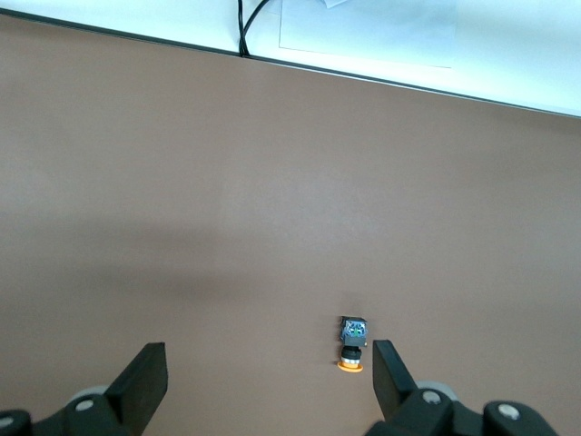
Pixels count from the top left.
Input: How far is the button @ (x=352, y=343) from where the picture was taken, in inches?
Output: Approx. 20.9 inches
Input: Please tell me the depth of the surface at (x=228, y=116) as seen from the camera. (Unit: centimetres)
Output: Approx. 53.7 centimetres
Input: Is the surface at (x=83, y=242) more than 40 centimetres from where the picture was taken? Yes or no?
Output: Yes
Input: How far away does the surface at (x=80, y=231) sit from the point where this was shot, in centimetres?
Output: Approx. 51.4 centimetres
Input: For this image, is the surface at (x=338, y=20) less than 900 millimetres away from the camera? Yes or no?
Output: Yes
